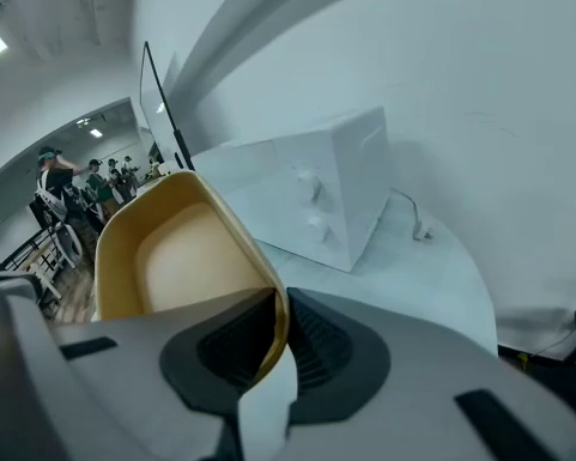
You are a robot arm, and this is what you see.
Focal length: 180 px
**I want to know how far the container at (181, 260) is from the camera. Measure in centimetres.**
Approximately 15.0 cm.

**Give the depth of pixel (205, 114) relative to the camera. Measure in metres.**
Approximately 1.080 m.

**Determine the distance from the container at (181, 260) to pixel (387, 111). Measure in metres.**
Approximately 0.562 m.

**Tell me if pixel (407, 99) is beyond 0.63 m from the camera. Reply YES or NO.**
NO.

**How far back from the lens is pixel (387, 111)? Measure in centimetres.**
Approximately 39.2 cm.

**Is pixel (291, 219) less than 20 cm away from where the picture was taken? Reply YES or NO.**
NO.

